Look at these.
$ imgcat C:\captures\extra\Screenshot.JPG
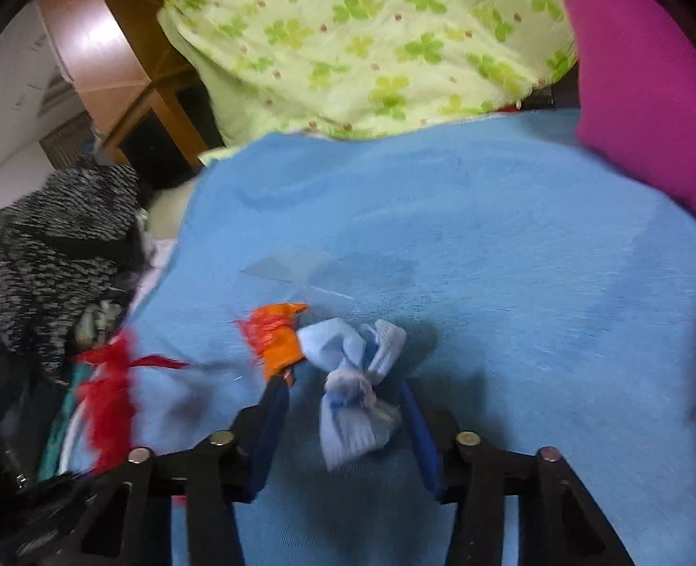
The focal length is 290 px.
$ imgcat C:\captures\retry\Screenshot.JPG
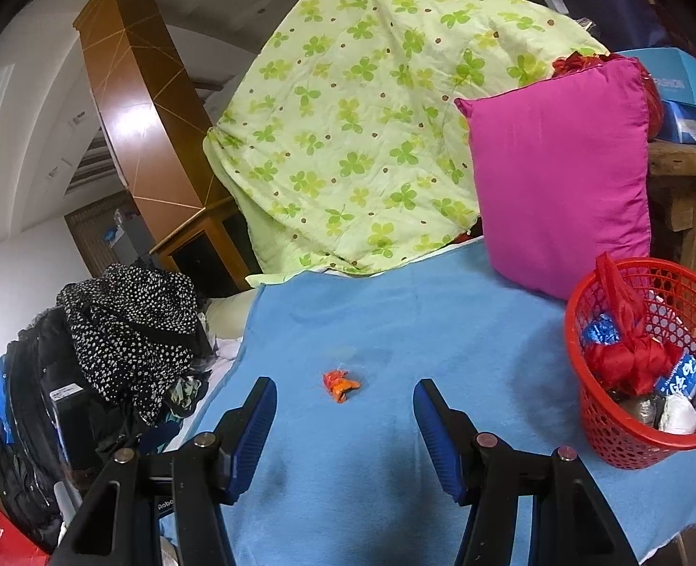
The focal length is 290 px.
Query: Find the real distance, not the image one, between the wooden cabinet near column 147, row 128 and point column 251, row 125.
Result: Somewhere around 48.0 cm.
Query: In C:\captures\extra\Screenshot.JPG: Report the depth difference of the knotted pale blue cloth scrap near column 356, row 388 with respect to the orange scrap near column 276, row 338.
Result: Depth difference is -5.8 cm.
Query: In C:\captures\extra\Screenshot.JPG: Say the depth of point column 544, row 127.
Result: Point column 544, row 127 sits about 33.0 cm away.
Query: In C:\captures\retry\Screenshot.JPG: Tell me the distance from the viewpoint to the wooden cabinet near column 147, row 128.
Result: Somewhere near 90.7 cm.
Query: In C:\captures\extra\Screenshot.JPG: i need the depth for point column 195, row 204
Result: About 51.9 cm from the camera.
